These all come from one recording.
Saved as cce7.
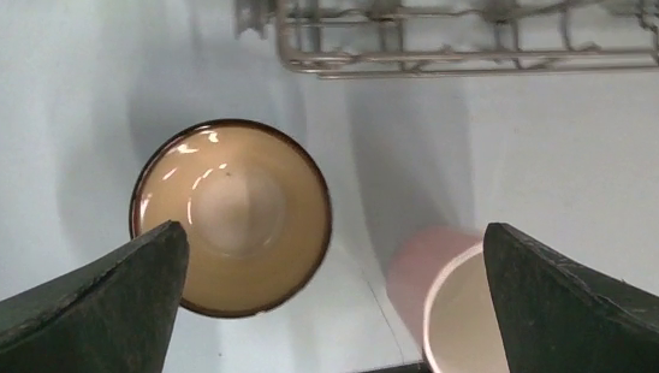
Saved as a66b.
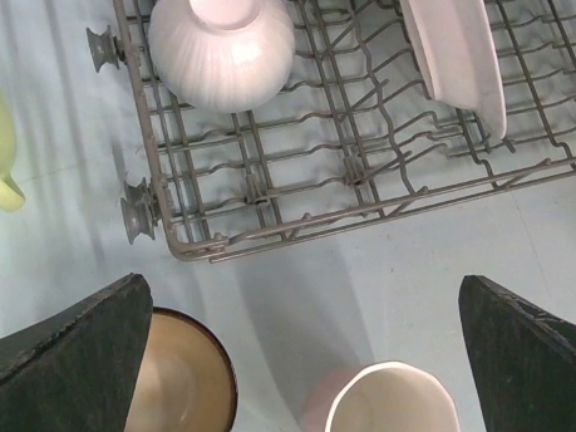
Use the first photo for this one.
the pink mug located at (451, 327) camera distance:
32.6 centimeters
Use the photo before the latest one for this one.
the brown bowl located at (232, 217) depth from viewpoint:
34.4 centimeters
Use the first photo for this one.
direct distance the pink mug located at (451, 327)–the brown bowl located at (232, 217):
15.8 centimeters
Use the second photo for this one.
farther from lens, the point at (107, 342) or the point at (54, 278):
the point at (54, 278)
